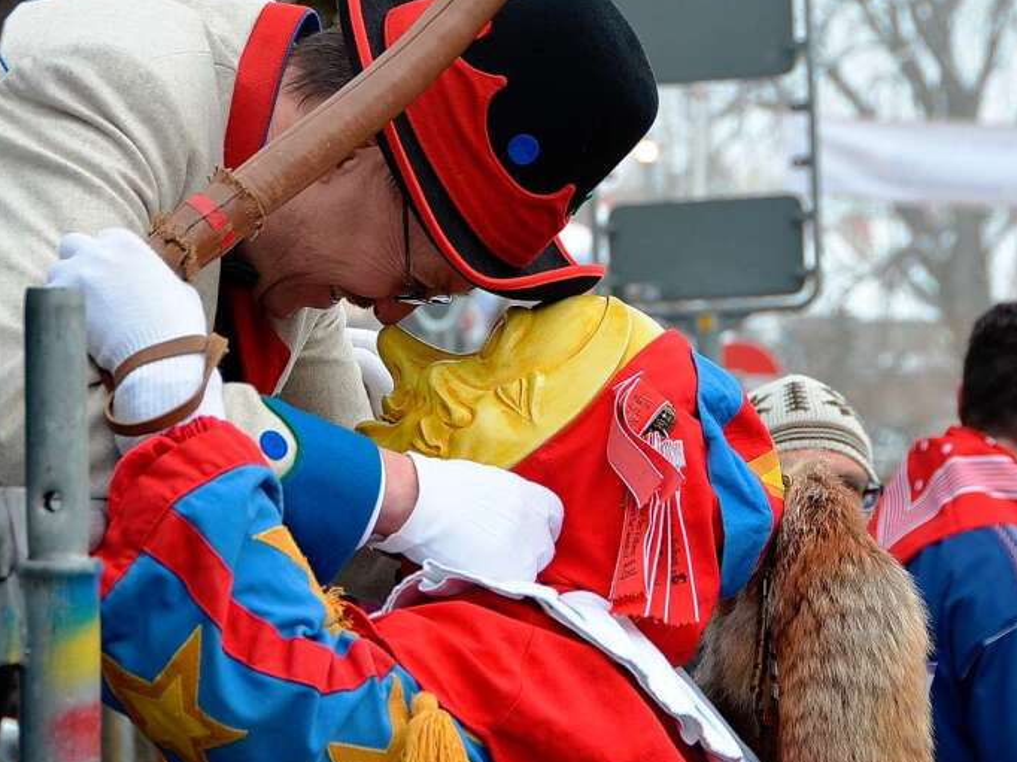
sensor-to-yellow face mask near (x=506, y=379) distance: 211 centimetres
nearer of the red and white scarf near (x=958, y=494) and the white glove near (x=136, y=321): The white glove
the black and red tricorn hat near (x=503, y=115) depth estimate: 211 centimetres
